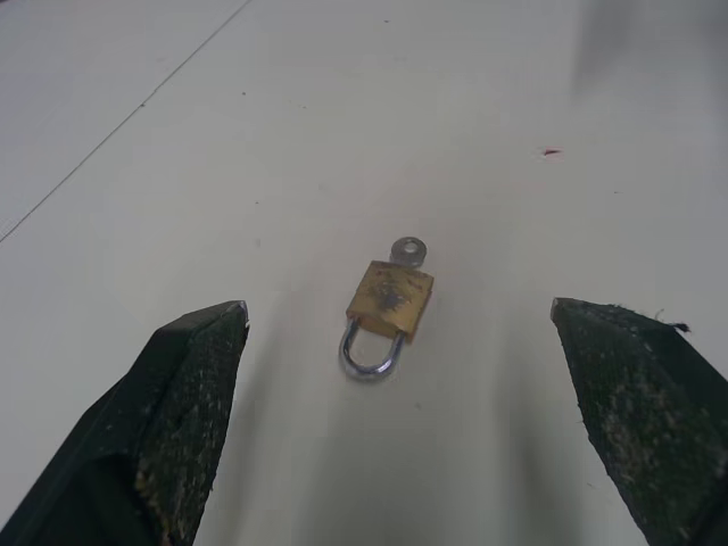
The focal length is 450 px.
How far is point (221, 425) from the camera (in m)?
0.084
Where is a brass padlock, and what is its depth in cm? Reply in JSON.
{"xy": [388, 306], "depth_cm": 15.1}
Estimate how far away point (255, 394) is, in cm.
14.9
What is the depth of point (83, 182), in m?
0.238
